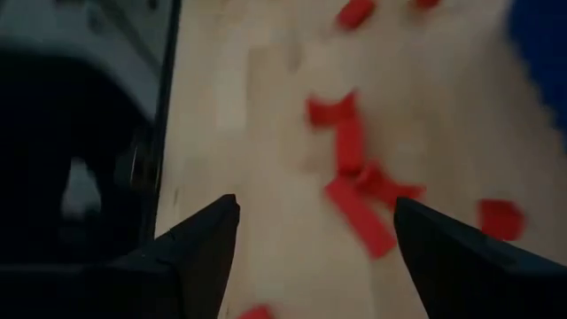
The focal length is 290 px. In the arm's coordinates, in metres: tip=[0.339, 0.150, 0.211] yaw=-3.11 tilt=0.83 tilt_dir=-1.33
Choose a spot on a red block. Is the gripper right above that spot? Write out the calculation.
Red block: at (373, 233)
Going straight down, the gripper lands at: (339, 265)
Error right in the image: about 0.036 m
Error up in the image: about 0.029 m
Image right, in the arm's axes = (cos(yaw), sin(yaw)) = (cos(-3.11), sin(-3.11)) = (-1.000, -0.032)
Image up, in the arm's axes = (-sin(yaw), cos(yaw)) = (0.032, -1.000)
Move = error right * image right + error up * image up = 0.036 * (-1.000, -0.032) + 0.029 * (0.032, -1.000) = (-0.035, -0.030) m
Target = tip + move = (0.339, 0.150) + (-0.035, -0.030) = (0.304, 0.120) m
Length of the move = sqrt((-0.035)^2 + (-0.030)^2) = 0.046 m
Lined up (within 0.02 m)? 0.046 >= 0.02, so no
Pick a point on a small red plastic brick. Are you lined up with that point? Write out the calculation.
Small red plastic brick: at (502, 221)
Going straight down, the gripper lands at: (339, 265)
Error right in the image: about 0.161 m
Error up in the image: about 0.037 m
Image right, in the arm's axes = (cos(yaw), sin(yaw)) = (cos(-3.11), sin(-3.11)) = (-1.000, -0.032)
Image up, in the arm's axes = (-sin(yaw), cos(yaw)) = (0.032, -1.000)
Move = error right * image right + error up * image up = 0.161 * (-1.000, -0.032) + 0.037 * (0.032, -1.000) = (-0.160, -0.042) m
Target = tip + move = (0.339, 0.150) + (-0.160, -0.042) = (0.179, 0.108) m
Length of the move = sqrt((-0.160)^2 + (-0.042)^2) = 0.165 m
Lined up (within 0.02 m)? 0.165 >= 0.02, so no
